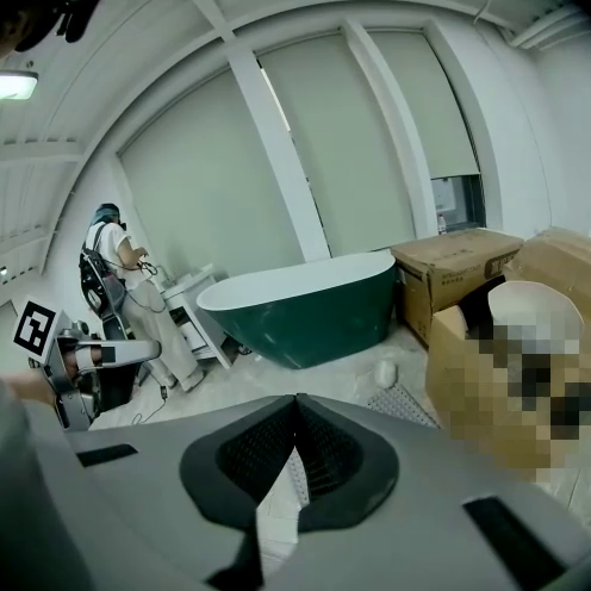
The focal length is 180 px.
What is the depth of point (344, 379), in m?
0.985
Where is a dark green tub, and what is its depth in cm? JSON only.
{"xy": [310, 315], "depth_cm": 91.7}
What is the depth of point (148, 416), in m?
1.164
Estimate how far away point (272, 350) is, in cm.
106.5
